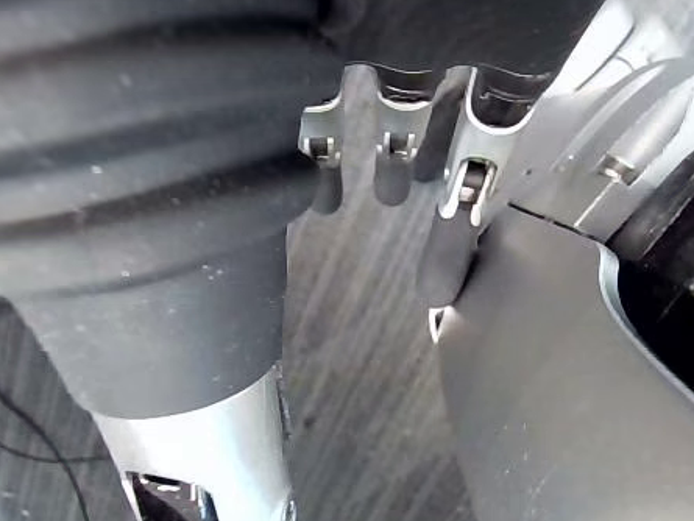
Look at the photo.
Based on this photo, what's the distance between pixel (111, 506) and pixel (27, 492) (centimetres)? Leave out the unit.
16.8
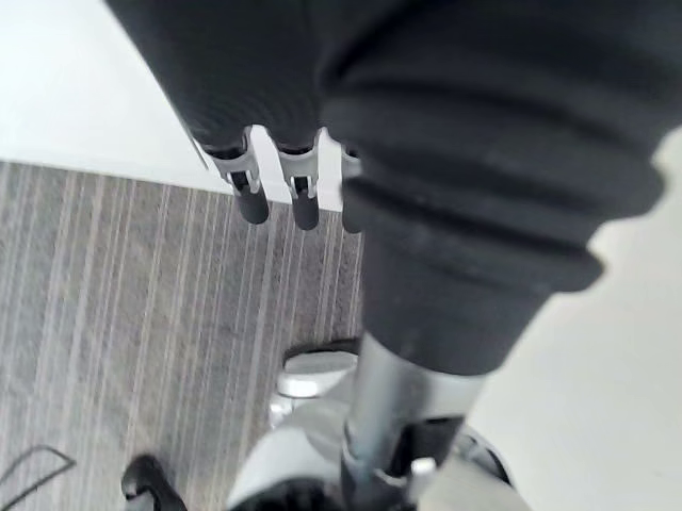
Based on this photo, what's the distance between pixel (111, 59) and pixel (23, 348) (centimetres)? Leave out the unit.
56.6
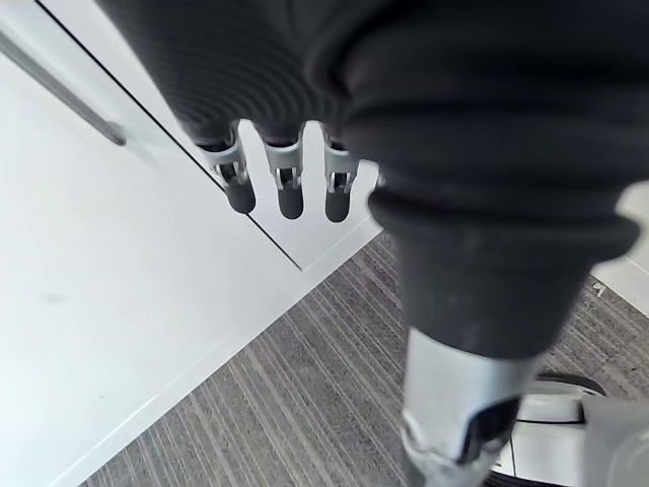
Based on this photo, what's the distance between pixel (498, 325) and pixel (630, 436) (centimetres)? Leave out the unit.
25.5
